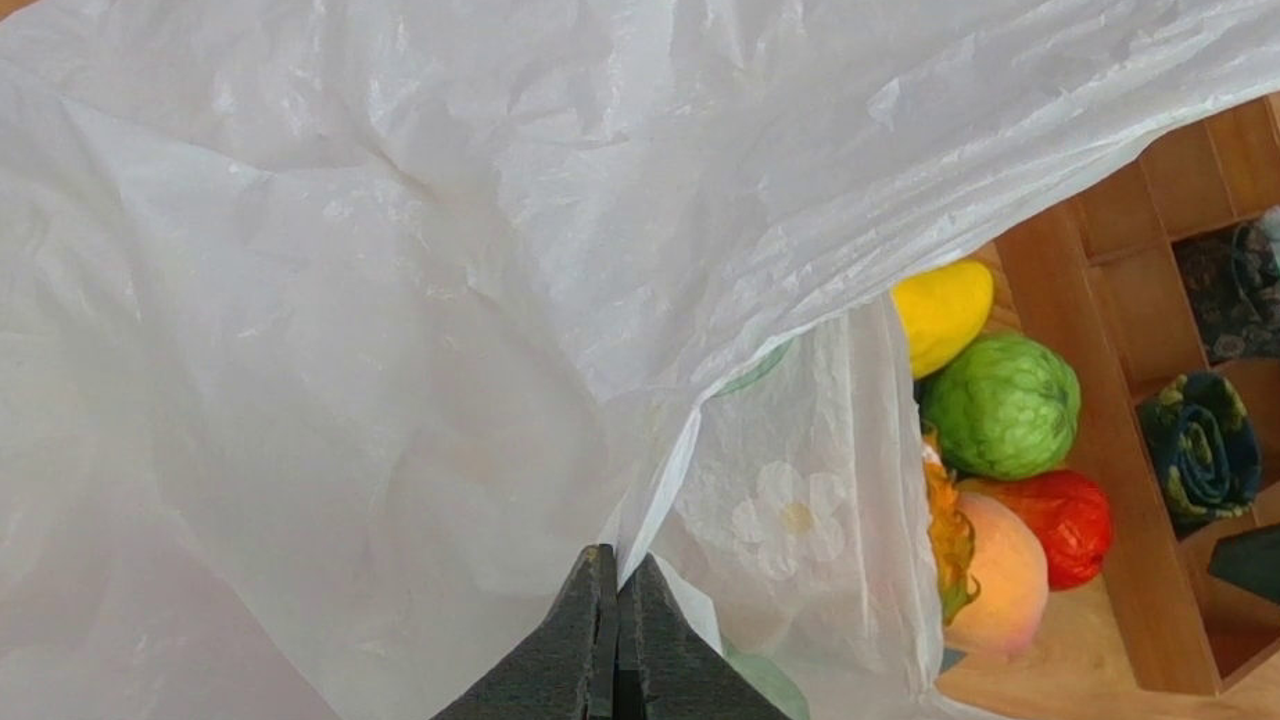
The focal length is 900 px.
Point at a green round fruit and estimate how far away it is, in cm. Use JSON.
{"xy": [1001, 401], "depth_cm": 42.0}
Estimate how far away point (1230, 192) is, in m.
0.637
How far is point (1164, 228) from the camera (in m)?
0.593
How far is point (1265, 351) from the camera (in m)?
0.548
